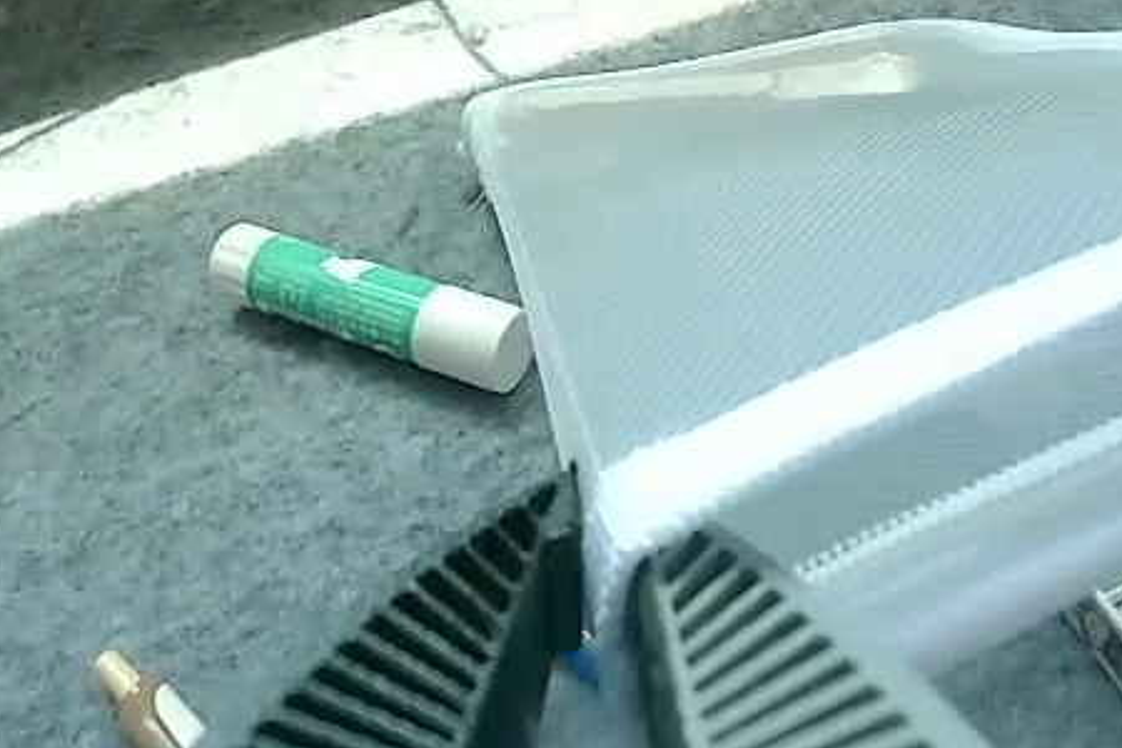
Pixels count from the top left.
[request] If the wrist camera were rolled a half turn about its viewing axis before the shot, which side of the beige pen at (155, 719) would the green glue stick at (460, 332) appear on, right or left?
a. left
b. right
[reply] a
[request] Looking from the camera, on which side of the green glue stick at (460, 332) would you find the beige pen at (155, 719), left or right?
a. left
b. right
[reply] a
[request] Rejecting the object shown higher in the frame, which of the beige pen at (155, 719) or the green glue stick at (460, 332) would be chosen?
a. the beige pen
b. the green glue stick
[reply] a
